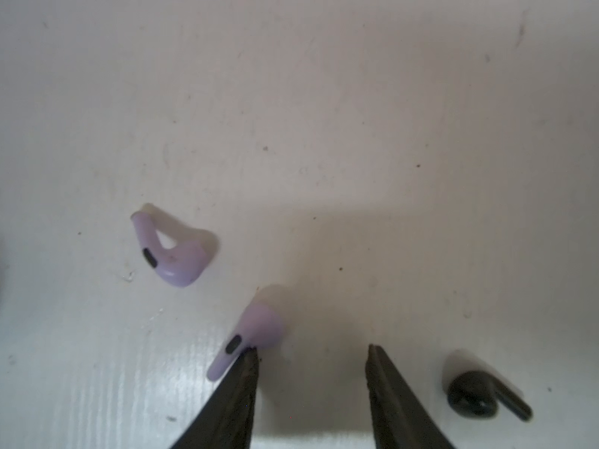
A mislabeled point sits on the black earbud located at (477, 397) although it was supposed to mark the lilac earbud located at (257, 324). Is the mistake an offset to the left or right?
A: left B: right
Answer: B
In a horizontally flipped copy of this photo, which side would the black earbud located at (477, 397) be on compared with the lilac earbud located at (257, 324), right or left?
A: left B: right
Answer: A
